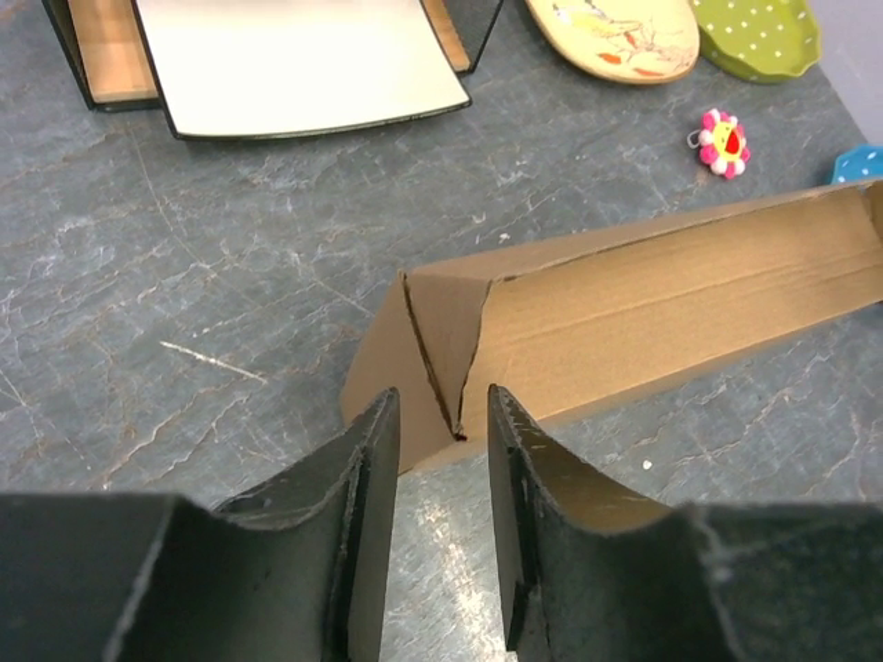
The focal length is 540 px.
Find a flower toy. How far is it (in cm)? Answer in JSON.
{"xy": [725, 152], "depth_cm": 51.1}
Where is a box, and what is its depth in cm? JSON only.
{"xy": [100, 33], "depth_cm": 36.9}
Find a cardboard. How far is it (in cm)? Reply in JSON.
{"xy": [596, 320], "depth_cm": 19.8}
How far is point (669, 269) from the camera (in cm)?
21.7
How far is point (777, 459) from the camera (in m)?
0.431
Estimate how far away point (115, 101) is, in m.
0.362
